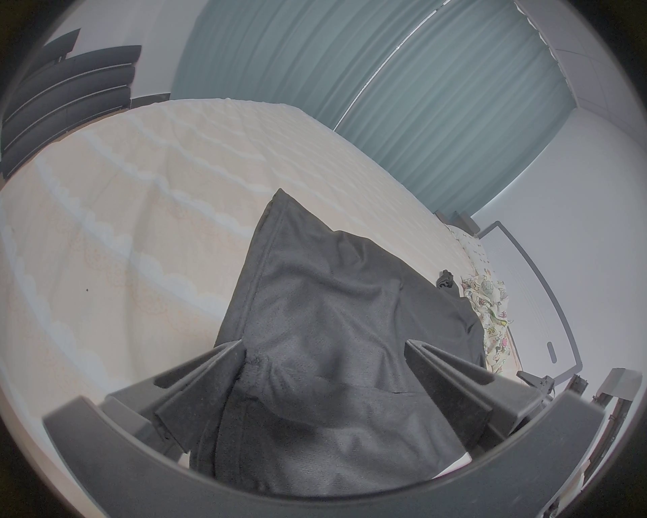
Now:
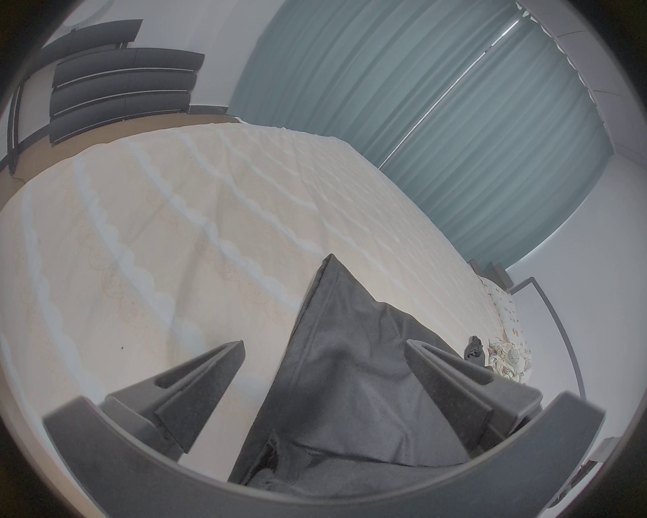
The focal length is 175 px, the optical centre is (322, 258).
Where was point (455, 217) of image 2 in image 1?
[415, 170]
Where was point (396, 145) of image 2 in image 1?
[349, 105]
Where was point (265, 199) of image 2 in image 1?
[212, 156]
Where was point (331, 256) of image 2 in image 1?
[279, 190]
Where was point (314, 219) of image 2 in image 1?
[263, 168]
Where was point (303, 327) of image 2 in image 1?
[256, 248]
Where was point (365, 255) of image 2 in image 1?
[319, 195]
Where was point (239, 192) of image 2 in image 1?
[187, 152]
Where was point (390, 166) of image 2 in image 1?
[345, 127]
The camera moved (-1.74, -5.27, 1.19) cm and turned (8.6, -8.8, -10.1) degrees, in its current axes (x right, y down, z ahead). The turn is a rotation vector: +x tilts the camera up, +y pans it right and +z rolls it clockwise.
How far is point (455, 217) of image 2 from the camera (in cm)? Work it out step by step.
Same point in image 1: (415, 170)
Lens distortion: too large to triangulate
Depth ≈ 132.1 cm
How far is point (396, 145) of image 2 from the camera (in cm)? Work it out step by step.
Same point in image 1: (349, 105)
Lens distortion: too large to triangulate
Depth ≈ 119.1 cm
